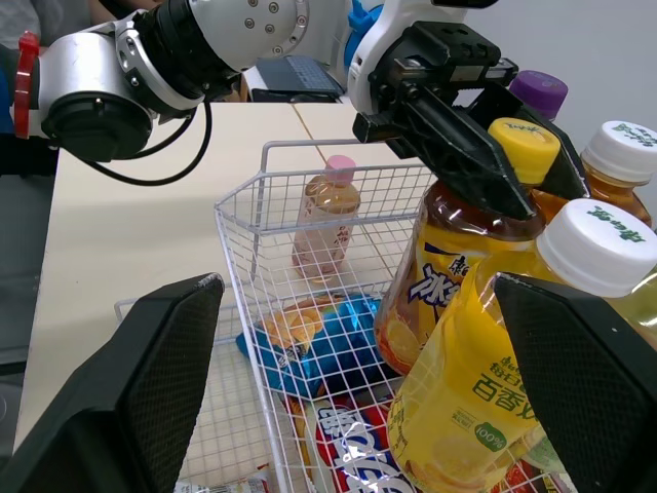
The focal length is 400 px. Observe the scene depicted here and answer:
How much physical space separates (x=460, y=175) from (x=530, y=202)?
28 mm

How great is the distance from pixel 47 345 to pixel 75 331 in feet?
0.080

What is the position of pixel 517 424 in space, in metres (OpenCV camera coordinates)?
(0.068, 0.063, 0.143)

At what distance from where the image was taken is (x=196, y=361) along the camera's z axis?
82mm

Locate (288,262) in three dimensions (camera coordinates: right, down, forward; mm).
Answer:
(-49, 17, 484)

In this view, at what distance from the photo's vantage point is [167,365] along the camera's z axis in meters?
0.068

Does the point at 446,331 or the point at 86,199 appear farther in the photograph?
the point at 86,199

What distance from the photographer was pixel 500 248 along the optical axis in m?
0.169

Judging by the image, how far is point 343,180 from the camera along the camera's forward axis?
1.288 feet

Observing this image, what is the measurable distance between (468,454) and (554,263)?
9.3 centimetres

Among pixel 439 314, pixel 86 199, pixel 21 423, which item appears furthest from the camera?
pixel 86 199

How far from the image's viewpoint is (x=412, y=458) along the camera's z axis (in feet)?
0.647

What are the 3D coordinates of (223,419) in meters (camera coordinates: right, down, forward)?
(-0.092, 0.147, 0.344)

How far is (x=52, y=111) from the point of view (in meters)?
0.242

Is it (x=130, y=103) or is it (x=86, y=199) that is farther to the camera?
(x=86, y=199)

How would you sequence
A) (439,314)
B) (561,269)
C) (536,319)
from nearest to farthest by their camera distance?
(536,319) < (561,269) < (439,314)

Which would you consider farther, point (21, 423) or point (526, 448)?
point (21, 423)

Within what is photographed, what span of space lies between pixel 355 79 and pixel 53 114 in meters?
0.190

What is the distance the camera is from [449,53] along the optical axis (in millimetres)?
166

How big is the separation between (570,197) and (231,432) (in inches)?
12.07

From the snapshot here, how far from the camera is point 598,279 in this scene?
0.118 m

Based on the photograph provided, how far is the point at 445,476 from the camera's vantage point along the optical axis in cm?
18.5

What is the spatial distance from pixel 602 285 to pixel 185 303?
117 mm
